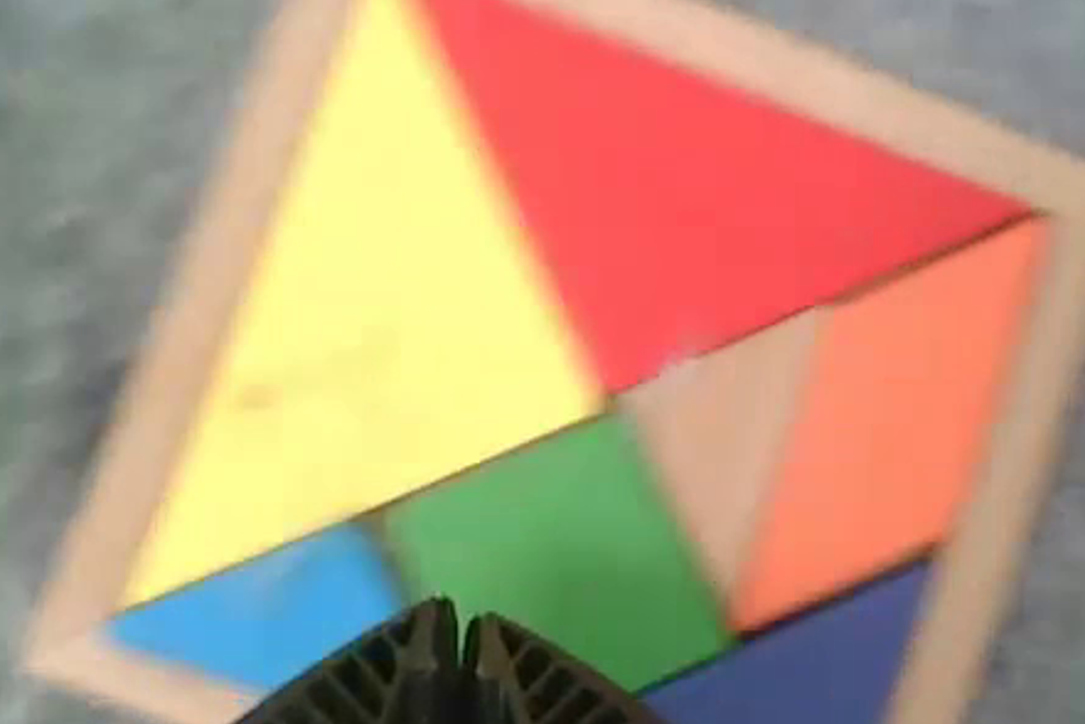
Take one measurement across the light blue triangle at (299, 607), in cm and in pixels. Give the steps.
Real span ≈ 3.1 cm
Edges: (175, 661), (388, 569)
Span in pixels = √((388 − 175)² + (661 − 569)²) = 232 px
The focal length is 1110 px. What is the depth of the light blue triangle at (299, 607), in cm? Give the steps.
Depth = focal length × real span ÷ span in pixels = 1110 × 3.1 ÷ 232 = 14.8 cm
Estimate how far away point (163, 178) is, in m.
0.163
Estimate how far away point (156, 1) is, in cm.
16.6
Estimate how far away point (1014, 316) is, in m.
0.162
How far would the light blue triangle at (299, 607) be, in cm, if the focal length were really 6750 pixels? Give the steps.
Depth = focal length × real span ÷ span in pixels = 6750 × 3.1 ÷ 232 = 90.2 cm
